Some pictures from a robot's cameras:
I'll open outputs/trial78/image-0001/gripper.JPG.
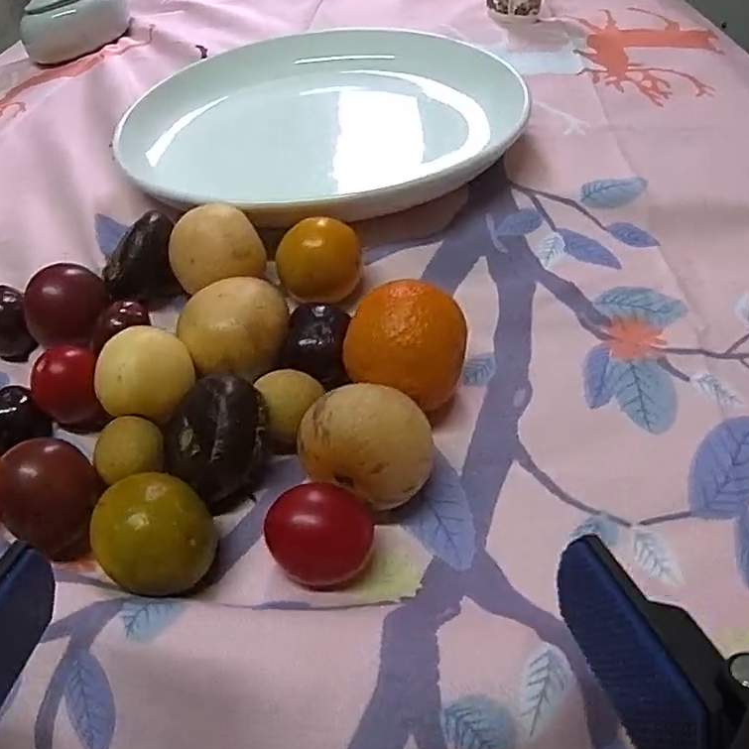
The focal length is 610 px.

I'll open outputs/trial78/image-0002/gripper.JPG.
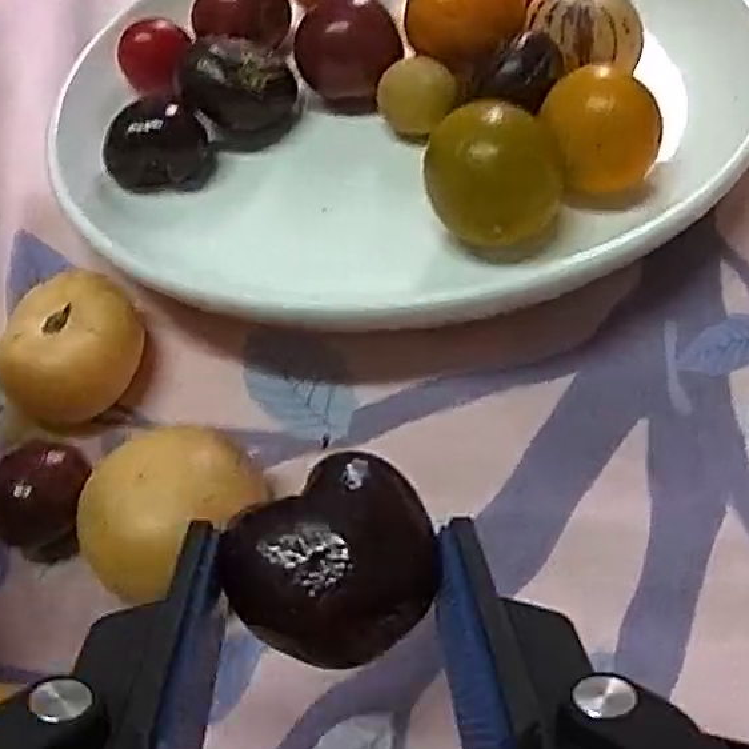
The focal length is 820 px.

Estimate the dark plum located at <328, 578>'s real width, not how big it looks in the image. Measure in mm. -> 32 mm
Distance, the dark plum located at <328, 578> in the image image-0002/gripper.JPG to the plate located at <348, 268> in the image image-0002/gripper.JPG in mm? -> 136 mm
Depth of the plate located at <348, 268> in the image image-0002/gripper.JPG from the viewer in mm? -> It's roughly 239 mm from the lens.
